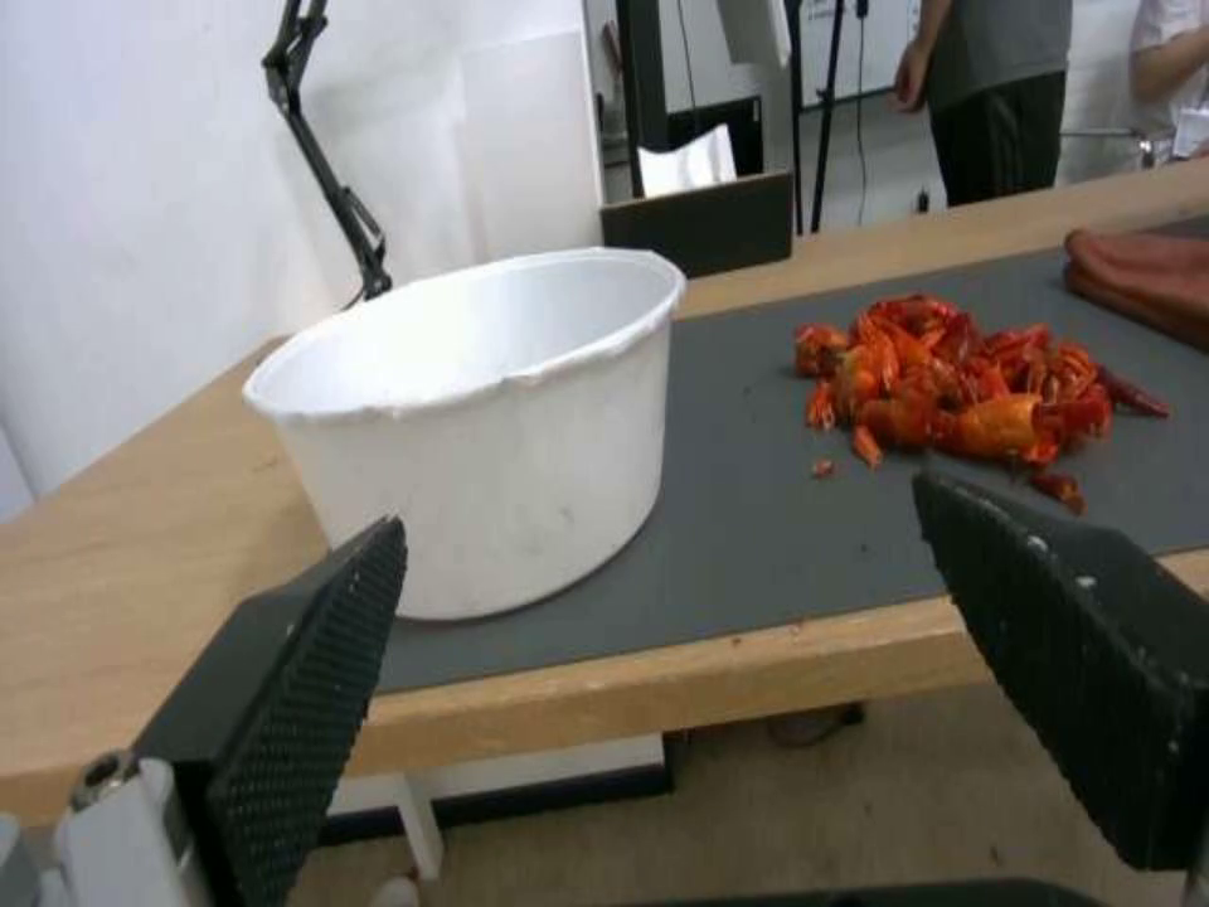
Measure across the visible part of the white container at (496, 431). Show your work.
Physical size: about 17.7 cm
Endpoints: (315, 510), (669, 357)
Apparent size = sqrt((669 - 315)^2 + (510 - 357)^2) = 386 px
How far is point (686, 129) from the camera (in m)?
2.650
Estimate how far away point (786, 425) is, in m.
0.413
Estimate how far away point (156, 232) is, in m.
0.857
